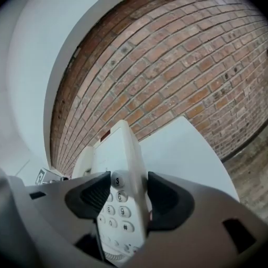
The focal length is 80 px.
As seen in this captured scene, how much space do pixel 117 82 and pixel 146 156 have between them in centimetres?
41.7

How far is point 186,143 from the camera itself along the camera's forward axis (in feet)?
0.912

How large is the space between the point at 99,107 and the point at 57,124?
59.7 cm

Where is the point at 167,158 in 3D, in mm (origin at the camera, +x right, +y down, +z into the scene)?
(136, 99, 301)

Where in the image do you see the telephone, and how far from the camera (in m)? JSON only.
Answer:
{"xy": [121, 157], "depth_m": 0.104}

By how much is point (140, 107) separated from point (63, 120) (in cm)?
69.1

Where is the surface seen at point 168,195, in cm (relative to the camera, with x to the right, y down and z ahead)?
(3.1, 5.4, 5.6)

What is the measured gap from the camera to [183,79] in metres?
0.313

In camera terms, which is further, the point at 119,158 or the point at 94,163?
the point at 94,163

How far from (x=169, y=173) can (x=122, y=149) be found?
0.766ft

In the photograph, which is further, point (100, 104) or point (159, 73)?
point (100, 104)

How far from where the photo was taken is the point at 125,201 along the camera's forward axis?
7.8cm

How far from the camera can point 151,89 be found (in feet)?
1.201

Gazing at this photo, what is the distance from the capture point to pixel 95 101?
0.439m

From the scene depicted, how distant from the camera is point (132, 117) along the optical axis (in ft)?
1.515

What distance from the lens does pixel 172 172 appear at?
245 mm

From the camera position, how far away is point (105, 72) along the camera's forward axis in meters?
0.342

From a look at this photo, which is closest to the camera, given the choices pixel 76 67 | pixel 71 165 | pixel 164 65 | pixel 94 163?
pixel 94 163
